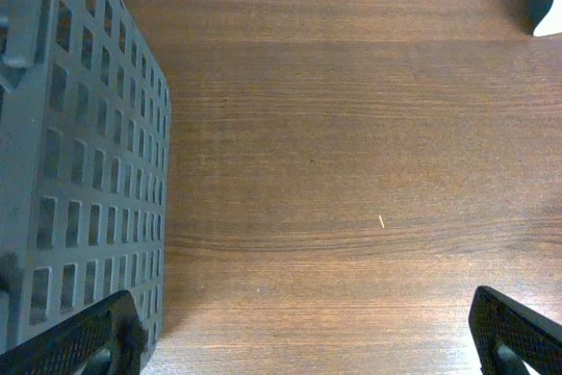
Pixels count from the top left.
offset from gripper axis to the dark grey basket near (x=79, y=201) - left: 14.2 centimeters; down: 2.8 centimeters
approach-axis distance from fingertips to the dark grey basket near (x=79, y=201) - 11.4 centimeters
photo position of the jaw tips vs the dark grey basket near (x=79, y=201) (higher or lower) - lower
